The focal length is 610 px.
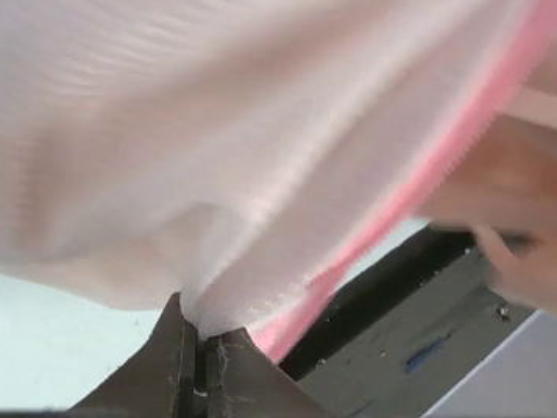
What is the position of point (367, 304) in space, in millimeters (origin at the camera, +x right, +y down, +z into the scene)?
(52, 58, 373)

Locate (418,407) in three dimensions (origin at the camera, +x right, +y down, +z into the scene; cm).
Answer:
(10.0, 14.4, 44.7)

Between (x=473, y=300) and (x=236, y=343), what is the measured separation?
370mm

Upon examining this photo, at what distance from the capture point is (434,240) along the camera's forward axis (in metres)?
0.405

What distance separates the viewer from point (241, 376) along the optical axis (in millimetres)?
92

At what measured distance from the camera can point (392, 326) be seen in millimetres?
389

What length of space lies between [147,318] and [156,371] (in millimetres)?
170

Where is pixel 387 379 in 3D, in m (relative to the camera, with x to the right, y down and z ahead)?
(0.070, 0.112, 0.404)

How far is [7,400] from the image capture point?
222 mm

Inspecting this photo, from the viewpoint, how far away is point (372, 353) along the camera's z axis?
0.384 metres

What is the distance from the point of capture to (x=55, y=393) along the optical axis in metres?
0.236

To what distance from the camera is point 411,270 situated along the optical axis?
0.395m

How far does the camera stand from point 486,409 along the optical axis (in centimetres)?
53.4

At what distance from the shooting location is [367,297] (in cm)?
37.4
